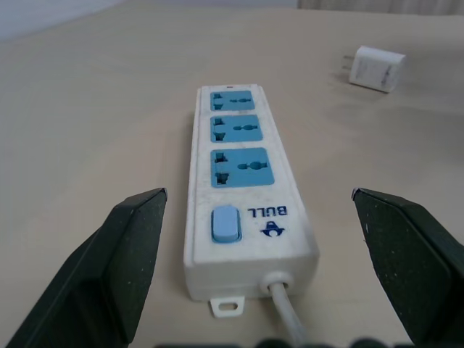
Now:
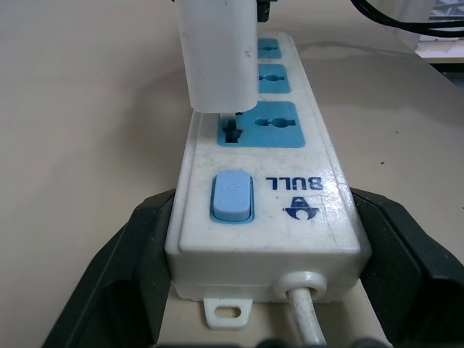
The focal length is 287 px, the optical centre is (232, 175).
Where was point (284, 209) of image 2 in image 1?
moved
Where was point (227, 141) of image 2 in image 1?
moved
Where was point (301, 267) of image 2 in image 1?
moved
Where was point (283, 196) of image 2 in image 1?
moved
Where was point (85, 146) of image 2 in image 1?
hidden
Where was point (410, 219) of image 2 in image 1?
on the gripper
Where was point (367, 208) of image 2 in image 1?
on the gripper
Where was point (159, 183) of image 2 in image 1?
hidden
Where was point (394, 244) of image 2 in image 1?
on the gripper
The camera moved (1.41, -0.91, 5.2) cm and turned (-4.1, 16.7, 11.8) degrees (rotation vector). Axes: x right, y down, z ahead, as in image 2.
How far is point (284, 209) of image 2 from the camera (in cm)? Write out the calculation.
Match in image 1: it moved, so can't triangulate
Depth ≈ 8.6 cm
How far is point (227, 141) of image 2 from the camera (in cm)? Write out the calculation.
Match in image 1: it moved, so can't triangulate
Depth ≈ 11.4 cm
